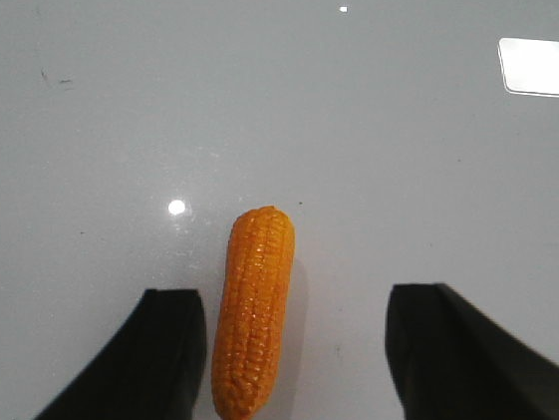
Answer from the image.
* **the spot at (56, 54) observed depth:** 45.9 centimeters
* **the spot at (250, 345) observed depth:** 28.7 centimeters
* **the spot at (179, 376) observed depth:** 8.9 centimeters
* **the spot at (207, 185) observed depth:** 38.7 centimeters
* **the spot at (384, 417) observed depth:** 30.3 centimeters
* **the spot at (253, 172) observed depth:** 39.3 centimeters
